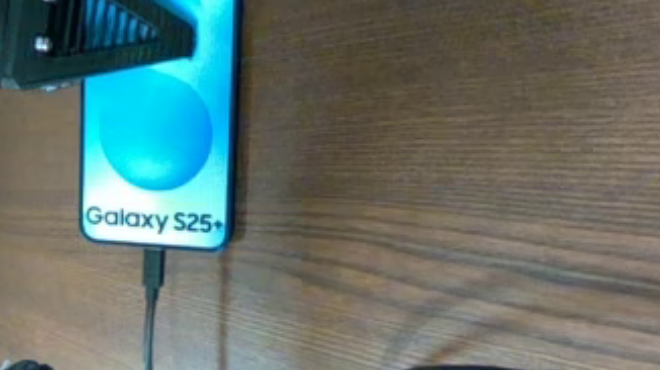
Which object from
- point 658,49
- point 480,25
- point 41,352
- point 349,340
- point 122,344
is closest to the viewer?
point 658,49

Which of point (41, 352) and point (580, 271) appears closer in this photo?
point (580, 271)

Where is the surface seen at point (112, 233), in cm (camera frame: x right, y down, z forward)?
(-10.8, 2.4, 32.0)

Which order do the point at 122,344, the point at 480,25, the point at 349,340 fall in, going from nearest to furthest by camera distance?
the point at 480,25
the point at 349,340
the point at 122,344

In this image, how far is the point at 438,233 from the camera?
240 millimetres

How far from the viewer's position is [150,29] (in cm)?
28.4

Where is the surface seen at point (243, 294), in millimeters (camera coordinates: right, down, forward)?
(-42, 52, 316)

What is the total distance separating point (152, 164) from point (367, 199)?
0.11 m

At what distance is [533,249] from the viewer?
216mm

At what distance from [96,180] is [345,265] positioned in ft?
0.44

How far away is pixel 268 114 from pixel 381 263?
0.09 metres

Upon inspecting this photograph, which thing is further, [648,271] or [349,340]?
[349,340]

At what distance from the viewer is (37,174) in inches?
18.52

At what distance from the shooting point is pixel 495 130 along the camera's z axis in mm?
223

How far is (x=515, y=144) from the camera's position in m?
0.22

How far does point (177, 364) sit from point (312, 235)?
5.13 inches

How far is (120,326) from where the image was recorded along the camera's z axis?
0.40 metres

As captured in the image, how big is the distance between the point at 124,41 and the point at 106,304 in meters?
0.19

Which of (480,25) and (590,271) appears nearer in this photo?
(590,271)

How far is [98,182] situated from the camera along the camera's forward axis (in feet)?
1.04

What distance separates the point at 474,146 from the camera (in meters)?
0.23

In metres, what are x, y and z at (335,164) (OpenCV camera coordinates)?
(0.002, -0.009, 0.272)
